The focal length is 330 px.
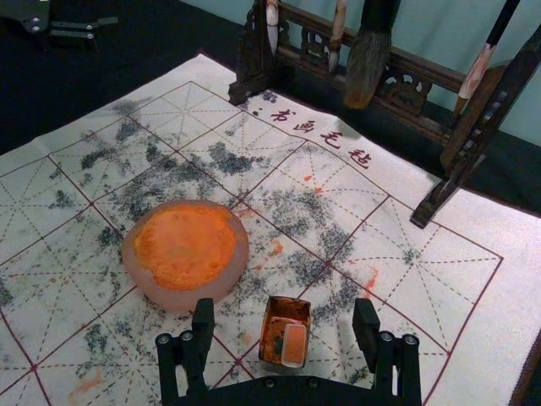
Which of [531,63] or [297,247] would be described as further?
[297,247]

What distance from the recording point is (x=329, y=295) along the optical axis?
0.248 m

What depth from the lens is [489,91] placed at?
0.227 meters

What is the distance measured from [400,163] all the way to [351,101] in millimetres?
84

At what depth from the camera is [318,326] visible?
0.773 feet

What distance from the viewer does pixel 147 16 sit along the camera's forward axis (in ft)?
1.879

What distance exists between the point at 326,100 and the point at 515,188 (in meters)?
0.214

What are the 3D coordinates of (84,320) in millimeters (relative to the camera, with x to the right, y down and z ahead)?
(-136, 87, 244)

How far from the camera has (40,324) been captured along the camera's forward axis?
9.53 inches

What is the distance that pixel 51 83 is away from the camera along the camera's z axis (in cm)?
44.4

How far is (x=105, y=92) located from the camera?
0.427 metres

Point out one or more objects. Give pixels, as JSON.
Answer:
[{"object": "small rectangular block", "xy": [295, 345]}]

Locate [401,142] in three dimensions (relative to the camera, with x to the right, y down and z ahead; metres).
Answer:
(0.140, -0.064, 0.349)

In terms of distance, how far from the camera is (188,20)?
556 mm

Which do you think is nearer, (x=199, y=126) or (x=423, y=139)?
(x=423, y=139)

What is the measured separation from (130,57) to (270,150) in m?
0.289

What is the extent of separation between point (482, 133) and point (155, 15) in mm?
559

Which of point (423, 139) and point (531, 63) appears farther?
point (423, 139)
